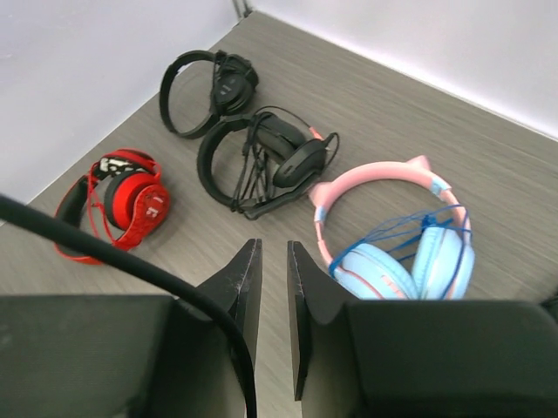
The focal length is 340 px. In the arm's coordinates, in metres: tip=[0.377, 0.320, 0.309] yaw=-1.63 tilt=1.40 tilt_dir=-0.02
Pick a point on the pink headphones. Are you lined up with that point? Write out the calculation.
Pink headphones: pixel (367, 270)
Going straight down, the gripper lands at: (328, 345)
Gap right in the image: about 0.050 m
Gap up in the image: about 0.062 m
Image right, in the arm's axes = (cos(yaw), sin(yaw)) = (cos(-1.63), sin(-1.63)) = (-0.059, -0.998)
Image up, in the arm's axes = (-sin(yaw), cos(yaw)) = (0.998, -0.059)
Move = gap right * image right + gap up * image up = 0.050 * (-0.059, -0.998) + 0.062 * (0.998, -0.059) = (0.059, -0.054) m
Target = tip + move = (0.377, 0.320) + (0.059, -0.054) = (0.436, 0.266) m
Distance to move = sqrt(0.059^2 + (-0.054)^2) = 0.080 m
Lined up (within 0.02 m)? 0.080 >= 0.02, so no
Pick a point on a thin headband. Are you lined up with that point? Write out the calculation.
Thin headband: pixel (415, 171)
Going straight down, the gripper lands at: (328, 345)
Gap right in the image: about 0.129 m
Gap up in the image: about 0.205 m
Image right, in the arm's axes = (cos(yaw), sin(yaw)) = (cos(-1.63), sin(-1.63)) = (-0.059, -0.998)
Image up, in the arm's axes = (-sin(yaw), cos(yaw)) = (0.998, -0.059)
Move = gap right * image right + gap up * image up = 0.129 * (-0.059, -0.998) + 0.205 * (0.998, -0.059) = (0.197, -0.141) m
Target = tip + move = (0.377, 0.320) + (0.197, -0.141) = (0.574, 0.179) m
Distance to move = sqrt(0.197^2 + (-0.141)^2) = 0.242 m
Lined up (within 0.02 m)? 0.242 >= 0.02, so no
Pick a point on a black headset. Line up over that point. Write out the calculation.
Black headset: pixel (274, 139)
Going straight down, the gripper lands at: (328, 345)
Gap right in the image: about -0.051 m
Gap up in the image: about 0.254 m
Image right, in the arm's axes = (cos(yaw), sin(yaw)) = (cos(-1.63), sin(-1.63)) = (-0.059, -0.998)
Image up, in the arm's axes = (-sin(yaw), cos(yaw)) = (0.998, -0.059)
Move = gap right * image right + gap up * image up = -0.051 * (-0.059, -0.998) + 0.254 * (0.998, -0.059) = (0.257, 0.036) m
Target = tip + move = (0.377, 0.320) + (0.257, 0.036) = (0.634, 0.356) m
Distance to move = sqrt(0.257^2 + 0.036^2) = 0.260 m
Lined up to begin with (within 0.02 m)? 0.260 >= 0.02, so no
